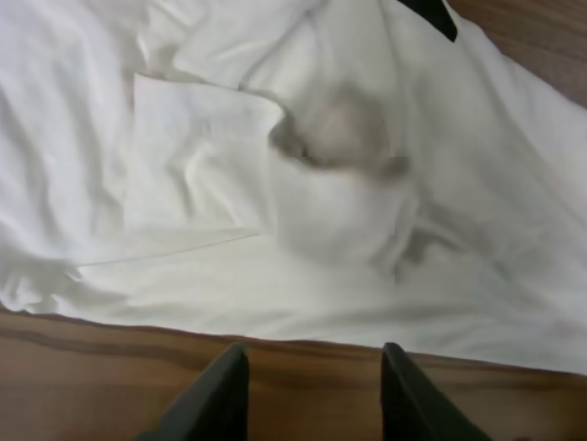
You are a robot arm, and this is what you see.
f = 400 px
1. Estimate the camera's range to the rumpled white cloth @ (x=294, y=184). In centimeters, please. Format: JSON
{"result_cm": 21.1}
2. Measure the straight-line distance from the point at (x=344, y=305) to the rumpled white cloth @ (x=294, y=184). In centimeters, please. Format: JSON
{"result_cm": 9.3}
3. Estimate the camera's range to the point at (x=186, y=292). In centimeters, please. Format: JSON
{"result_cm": 23.3}
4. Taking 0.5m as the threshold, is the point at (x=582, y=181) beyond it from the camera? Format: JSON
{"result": false}
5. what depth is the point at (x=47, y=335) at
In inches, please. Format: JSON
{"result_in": 9.2}
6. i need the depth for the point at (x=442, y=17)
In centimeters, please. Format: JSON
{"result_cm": 17.9}
